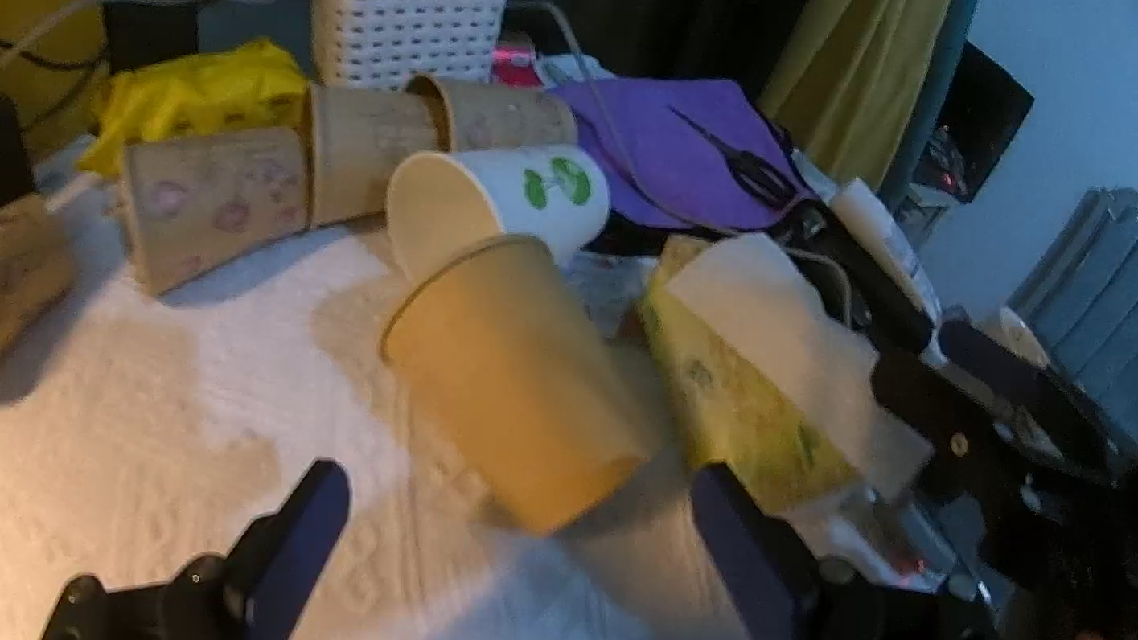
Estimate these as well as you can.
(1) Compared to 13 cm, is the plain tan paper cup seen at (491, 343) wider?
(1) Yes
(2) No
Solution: (2)
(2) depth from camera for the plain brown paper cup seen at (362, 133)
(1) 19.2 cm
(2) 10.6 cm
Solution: (1)
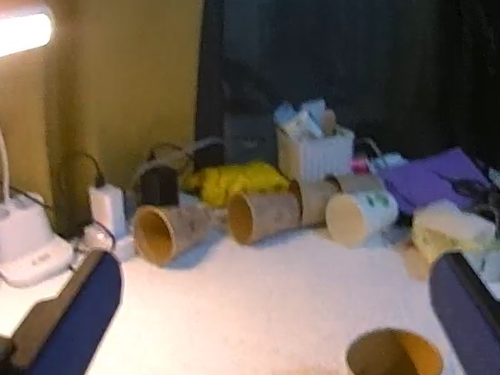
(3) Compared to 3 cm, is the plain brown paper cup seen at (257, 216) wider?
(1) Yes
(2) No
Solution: (1)
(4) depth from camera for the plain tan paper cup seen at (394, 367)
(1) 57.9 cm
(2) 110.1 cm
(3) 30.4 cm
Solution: (3)
